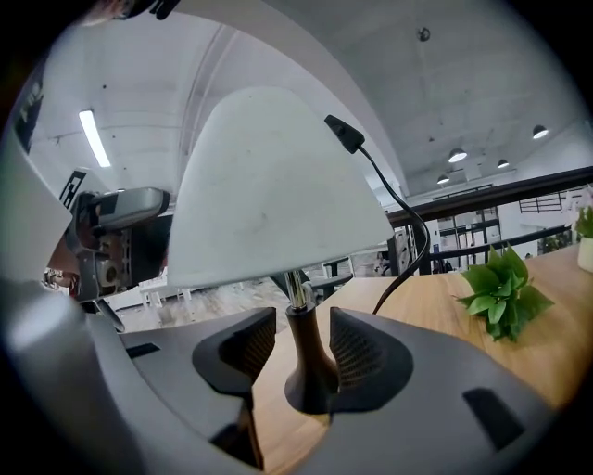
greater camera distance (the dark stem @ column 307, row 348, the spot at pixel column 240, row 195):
dark stem @ column 307, row 348
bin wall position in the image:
Can't see any bin wall.
